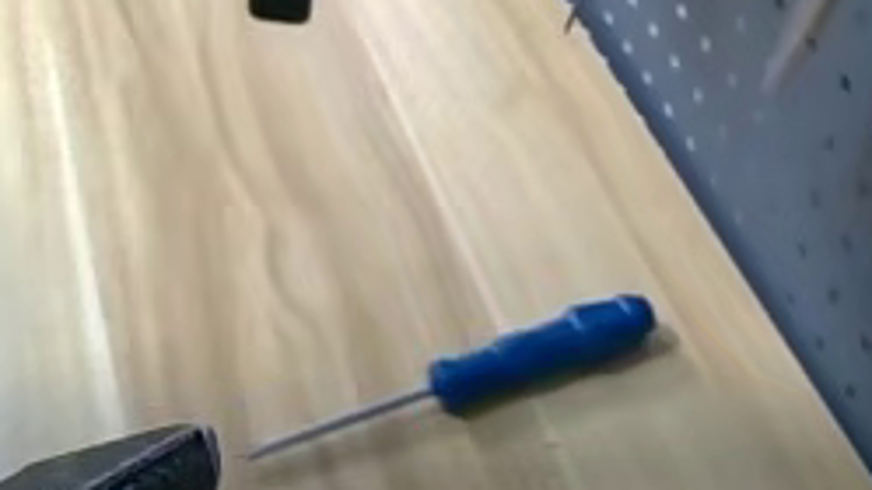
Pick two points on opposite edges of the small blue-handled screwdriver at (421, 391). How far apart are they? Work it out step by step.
True size ≈ 14.9 cm
Edge pixels: (258, 446), (653, 314)
Size in pixels = √((653 - 258)² + (446 - 314)²) = 416 px
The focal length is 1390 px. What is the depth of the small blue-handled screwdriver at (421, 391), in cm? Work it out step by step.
Distance = focal length × true size / size in pixels = 1390 × 14.9 / 416 = 49.8 cm
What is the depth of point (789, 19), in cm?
48.0
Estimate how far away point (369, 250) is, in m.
0.54
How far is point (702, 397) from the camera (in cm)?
49.8
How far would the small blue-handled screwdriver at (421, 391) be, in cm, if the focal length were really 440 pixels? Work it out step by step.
Distance = focal length × true size / size in pixels = 440 × 14.9 / 416 = 15.8 cm
